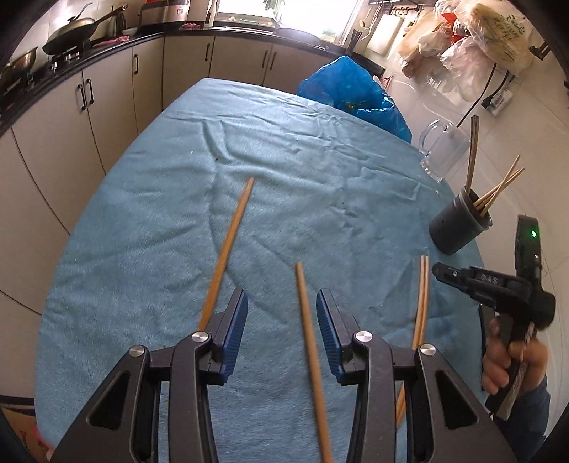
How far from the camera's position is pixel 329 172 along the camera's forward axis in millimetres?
311

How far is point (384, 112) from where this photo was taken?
1.717 ft

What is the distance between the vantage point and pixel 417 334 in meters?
0.203

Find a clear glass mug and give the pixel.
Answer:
(442, 151)

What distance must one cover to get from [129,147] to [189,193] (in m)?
0.136

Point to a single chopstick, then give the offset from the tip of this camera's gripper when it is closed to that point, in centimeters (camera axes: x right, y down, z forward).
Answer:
(309, 338), offset (2.3, 5.0, 4.1)

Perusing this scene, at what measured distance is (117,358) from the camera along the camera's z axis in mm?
115

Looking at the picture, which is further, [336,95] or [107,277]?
[336,95]

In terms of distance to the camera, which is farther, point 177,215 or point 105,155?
point 105,155

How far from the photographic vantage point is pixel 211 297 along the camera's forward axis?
170 millimetres

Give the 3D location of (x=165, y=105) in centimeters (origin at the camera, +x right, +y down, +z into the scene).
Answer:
(-87.9, -99.8, 124.0)

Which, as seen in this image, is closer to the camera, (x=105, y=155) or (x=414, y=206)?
(x=414, y=206)

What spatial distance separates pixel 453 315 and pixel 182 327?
0.348 meters

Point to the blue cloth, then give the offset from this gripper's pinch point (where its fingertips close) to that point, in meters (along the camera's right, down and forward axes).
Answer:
(302,185), offset (0.026, -0.104, 0.146)

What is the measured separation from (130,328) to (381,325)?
0.236 meters

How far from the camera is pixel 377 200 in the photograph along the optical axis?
0.310 metres

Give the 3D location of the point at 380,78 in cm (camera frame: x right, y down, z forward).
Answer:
(62.6, -102.3, 102.1)

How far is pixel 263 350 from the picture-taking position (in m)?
0.159

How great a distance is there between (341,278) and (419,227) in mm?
203

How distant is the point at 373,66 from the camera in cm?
108.2
